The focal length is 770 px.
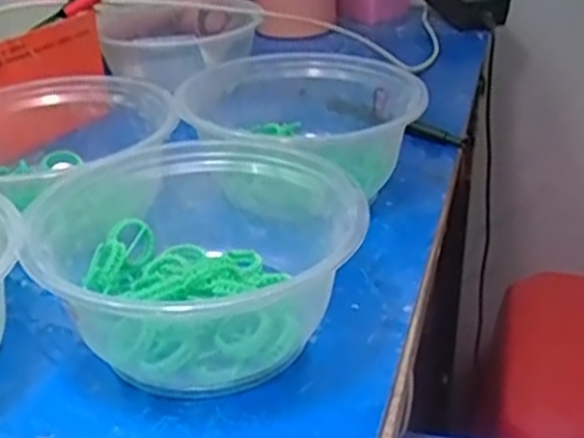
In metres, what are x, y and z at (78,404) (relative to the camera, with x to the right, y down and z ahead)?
(-0.084, 0.073, 0.301)

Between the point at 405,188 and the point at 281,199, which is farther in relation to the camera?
the point at 405,188

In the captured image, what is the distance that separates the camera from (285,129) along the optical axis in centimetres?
46.1

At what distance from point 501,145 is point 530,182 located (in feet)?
0.31

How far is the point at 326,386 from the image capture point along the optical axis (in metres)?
0.30

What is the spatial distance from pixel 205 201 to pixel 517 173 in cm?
61.5

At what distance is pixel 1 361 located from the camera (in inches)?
12.83

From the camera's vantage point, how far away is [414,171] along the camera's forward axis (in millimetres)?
465

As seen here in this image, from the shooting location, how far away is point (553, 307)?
0.84m

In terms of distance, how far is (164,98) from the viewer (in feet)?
1.40

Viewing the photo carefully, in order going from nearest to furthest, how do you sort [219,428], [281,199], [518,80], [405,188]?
[219,428], [281,199], [405,188], [518,80]

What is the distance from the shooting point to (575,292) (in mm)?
851

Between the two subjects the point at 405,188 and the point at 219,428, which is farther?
the point at 405,188

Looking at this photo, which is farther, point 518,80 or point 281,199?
point 518,80

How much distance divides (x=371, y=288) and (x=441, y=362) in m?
0.67

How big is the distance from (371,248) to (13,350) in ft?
0.58

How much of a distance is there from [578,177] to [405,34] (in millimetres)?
329

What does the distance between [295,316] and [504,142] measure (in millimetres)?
651

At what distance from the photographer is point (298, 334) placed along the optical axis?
311mm

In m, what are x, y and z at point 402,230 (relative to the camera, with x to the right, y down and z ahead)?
(0.058, 0.006, 0.408)

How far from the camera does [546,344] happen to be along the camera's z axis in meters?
0.78

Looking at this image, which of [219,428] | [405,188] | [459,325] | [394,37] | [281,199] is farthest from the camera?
[459,325]

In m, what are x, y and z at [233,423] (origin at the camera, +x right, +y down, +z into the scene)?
(-0.022, 0.077, 0.288)
